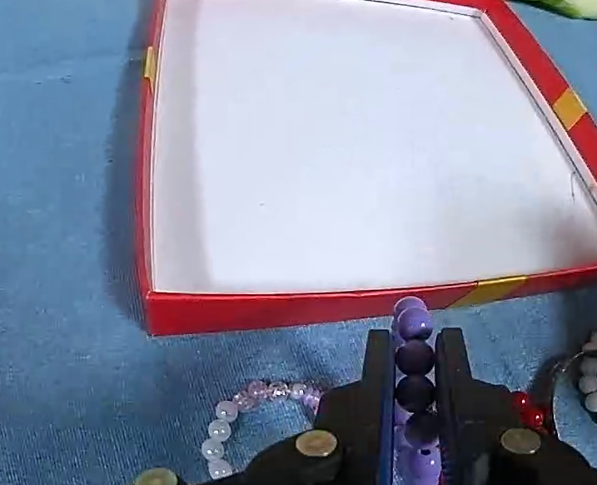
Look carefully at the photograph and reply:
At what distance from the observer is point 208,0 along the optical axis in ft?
1.06

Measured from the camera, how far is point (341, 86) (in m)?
0.29

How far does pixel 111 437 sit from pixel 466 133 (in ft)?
0.81

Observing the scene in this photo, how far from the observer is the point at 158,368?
0.18 meters

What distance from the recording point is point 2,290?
18.4cm

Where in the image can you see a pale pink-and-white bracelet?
(237, 406)

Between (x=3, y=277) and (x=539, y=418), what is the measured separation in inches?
9.01

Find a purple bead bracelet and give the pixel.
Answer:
(414, 383)

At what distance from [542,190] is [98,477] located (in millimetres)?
268

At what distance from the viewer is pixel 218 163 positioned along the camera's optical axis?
238 mm

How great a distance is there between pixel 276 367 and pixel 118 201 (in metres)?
0.10

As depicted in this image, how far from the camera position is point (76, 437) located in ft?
0.53

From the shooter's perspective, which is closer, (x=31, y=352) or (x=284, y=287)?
(x=31, y=352)

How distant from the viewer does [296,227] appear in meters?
0.23

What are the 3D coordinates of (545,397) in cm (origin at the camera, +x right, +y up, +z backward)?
(10.5, -7.0, -19.8)

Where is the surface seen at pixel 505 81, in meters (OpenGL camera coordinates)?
(0.148, 0.118, -0.335)

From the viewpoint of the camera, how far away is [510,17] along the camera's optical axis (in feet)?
1.15

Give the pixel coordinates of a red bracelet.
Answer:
(524, 404)

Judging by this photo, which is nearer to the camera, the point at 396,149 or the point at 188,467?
the point at 188,467
